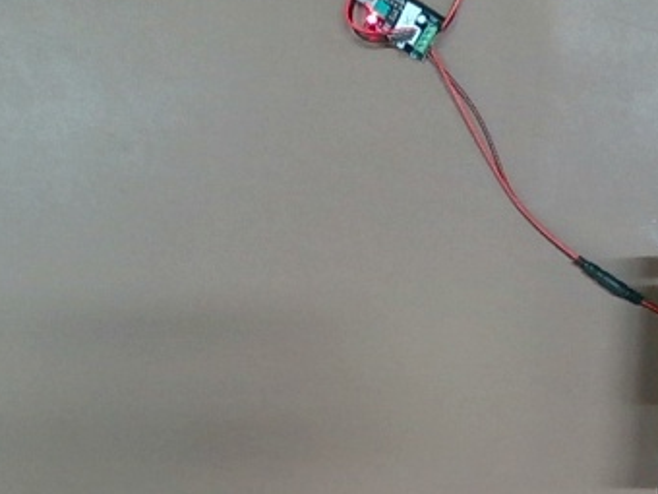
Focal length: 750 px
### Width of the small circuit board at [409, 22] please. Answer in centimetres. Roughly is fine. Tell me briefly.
Measured across, the small circuit board at [409, 22] comes to 3 cm.

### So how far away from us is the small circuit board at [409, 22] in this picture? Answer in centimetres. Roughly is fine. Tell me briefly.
The camera is separated from the small circuit board at [409, 22] by 53 cm.

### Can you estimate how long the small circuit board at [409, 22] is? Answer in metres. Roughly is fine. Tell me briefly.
Physically, the small circuit board at [409, 22] is about 0.05 m in length.

